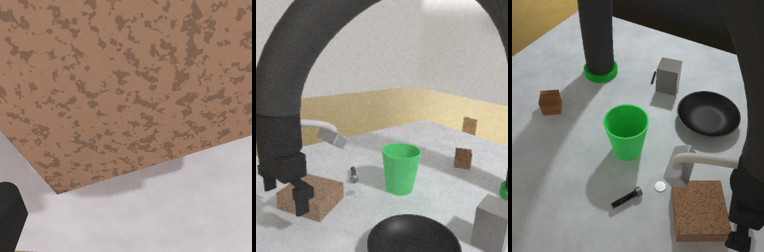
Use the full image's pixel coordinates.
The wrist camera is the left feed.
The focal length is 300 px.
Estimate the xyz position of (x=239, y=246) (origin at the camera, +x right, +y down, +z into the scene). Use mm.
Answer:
(81, 86, 211)

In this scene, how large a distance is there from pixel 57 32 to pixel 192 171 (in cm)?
11.2

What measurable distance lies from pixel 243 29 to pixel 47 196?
0.473ft

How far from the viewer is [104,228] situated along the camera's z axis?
199mm

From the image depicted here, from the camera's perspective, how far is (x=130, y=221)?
19.4 cm

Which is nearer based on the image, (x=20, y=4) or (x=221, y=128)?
(x=20, y=4)

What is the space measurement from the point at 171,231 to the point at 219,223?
33 mm

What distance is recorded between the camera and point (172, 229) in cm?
19.9

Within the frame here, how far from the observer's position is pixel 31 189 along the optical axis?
177 millimetres

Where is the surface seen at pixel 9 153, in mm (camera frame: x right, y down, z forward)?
(-61, 15, 160)

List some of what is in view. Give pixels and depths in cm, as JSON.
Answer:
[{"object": "box", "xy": [127, 79], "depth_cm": 9.1}]

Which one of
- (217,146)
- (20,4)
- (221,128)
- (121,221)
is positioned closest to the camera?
(20,4)

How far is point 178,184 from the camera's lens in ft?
0.567

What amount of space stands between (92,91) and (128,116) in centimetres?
1.5

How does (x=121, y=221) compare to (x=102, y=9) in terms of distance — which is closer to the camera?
(x=102, y=9)

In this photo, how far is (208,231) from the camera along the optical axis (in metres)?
0.200

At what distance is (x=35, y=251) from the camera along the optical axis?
21.7 centimetres

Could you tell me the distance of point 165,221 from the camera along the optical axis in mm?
194
